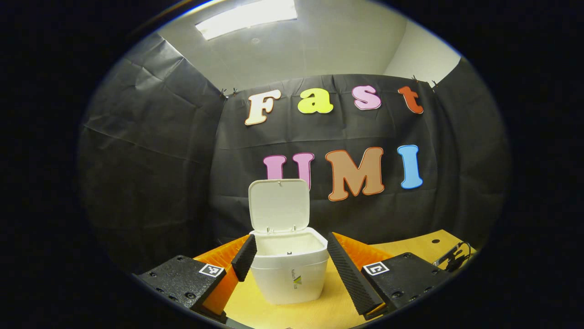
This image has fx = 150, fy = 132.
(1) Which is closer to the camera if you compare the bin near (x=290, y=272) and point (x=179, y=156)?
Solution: the bin near (x=290, y=272)
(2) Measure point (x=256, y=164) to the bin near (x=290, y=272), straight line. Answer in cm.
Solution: 72.4 cm
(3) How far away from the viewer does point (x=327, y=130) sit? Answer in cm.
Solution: 80.6 cm
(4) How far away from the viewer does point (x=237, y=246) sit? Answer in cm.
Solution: 10.9 cm
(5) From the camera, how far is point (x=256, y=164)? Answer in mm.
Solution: 878 mm
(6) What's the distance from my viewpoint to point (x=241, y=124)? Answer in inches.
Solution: 37.7 in
